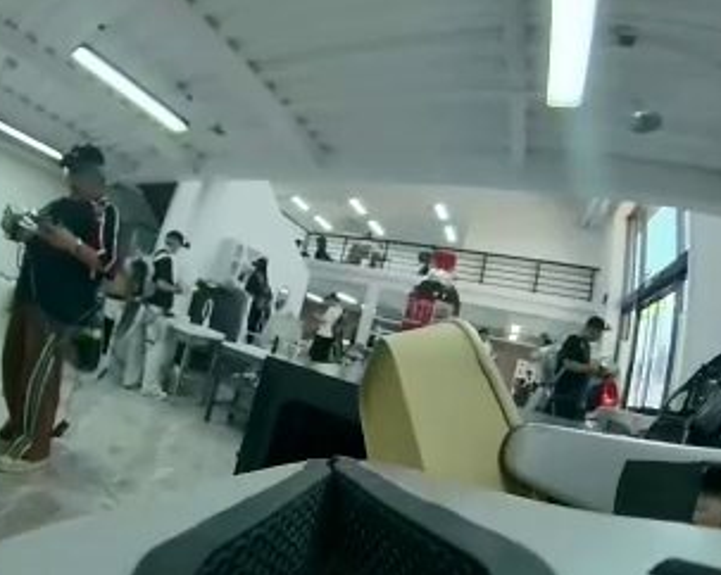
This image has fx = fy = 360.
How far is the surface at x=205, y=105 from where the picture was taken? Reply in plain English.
The surface at x=205, y=105 sits about 2.95 metres away.
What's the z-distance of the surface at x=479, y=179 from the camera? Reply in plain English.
I'd estimate 2.88 metres.
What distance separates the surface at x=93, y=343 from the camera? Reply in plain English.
The camera is 1.54 metres from the surface at x=93, y=343.
